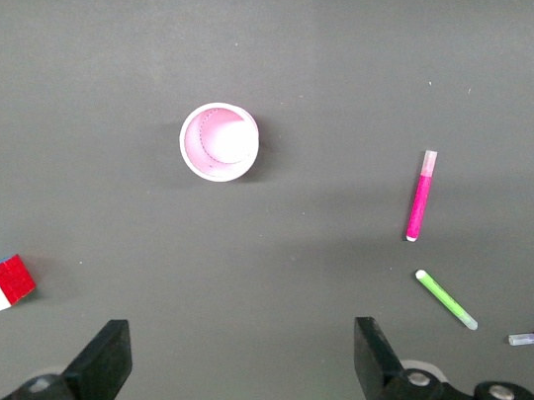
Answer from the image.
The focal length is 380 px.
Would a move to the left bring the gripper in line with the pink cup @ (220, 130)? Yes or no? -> yes
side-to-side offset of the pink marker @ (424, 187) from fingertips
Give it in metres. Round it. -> right: 0.23 metres
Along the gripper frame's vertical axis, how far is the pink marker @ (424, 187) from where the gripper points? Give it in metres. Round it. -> up: 0.05 metres
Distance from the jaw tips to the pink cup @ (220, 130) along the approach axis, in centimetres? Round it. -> 37 centimetres
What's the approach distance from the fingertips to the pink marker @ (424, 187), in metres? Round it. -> 0.38 metres
